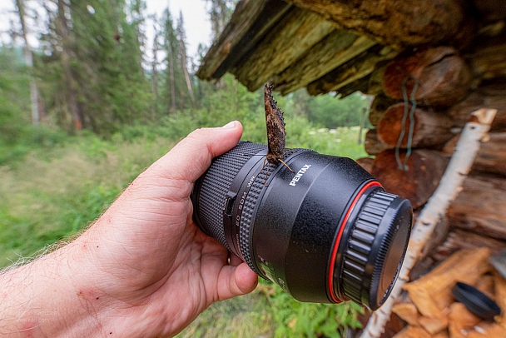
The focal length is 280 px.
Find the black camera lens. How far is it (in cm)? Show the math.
Location: (306, 222)
Endpoints: (198, 181), (401, 260)
Span in the image = √((401 - 198)² + (260 - 181)²) = 218 px
True span ≈ 11.9 cm
Depth = focal length × true span / span in the image = 280 × 11.9 / 218 = 15.3 cm
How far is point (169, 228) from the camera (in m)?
0.216
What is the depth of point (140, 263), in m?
0.203
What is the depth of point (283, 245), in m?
0.155
